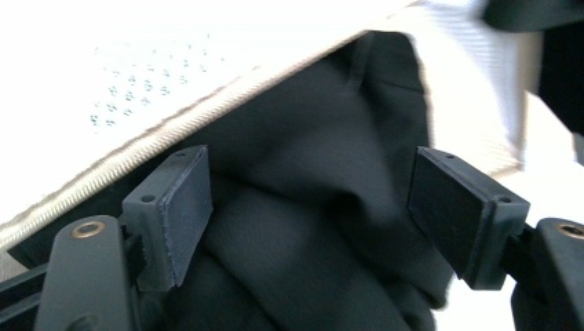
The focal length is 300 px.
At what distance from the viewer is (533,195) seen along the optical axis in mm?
280

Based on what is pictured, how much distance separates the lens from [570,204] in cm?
29.6

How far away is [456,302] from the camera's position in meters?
0.212

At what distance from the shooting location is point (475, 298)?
0.219 meters

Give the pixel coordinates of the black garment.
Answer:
(296, 171)

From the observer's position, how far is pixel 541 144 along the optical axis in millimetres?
323

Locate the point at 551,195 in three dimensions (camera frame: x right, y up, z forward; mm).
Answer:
(254, -29, 290)

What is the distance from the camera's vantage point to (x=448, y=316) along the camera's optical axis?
0.678ft

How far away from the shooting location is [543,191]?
288 mm

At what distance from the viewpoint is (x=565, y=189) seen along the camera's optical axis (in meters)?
0.303
